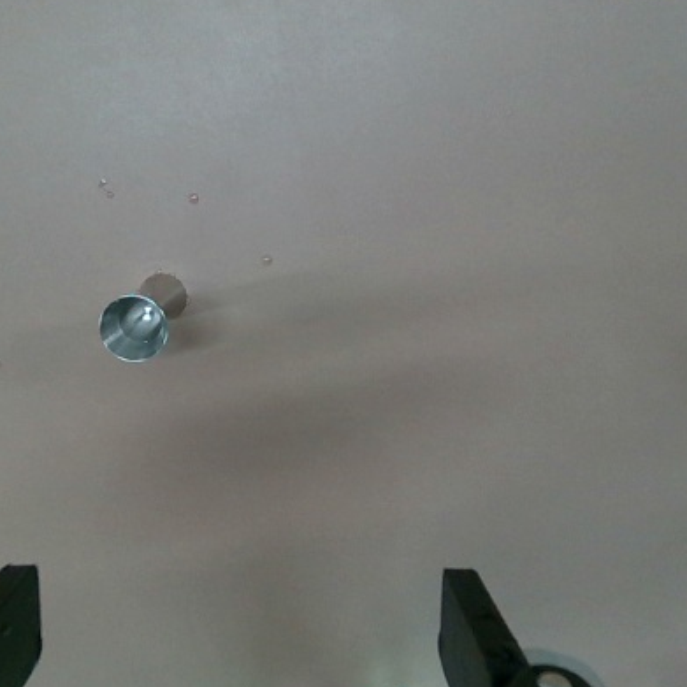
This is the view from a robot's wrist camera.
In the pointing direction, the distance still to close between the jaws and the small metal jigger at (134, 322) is 32.1 cm.
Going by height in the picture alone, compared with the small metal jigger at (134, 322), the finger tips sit lower.
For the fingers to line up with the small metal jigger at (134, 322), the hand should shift 9.9 cm left.
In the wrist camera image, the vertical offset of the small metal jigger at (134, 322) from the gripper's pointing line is 3.4 cm up.
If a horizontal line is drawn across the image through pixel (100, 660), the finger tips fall above it.
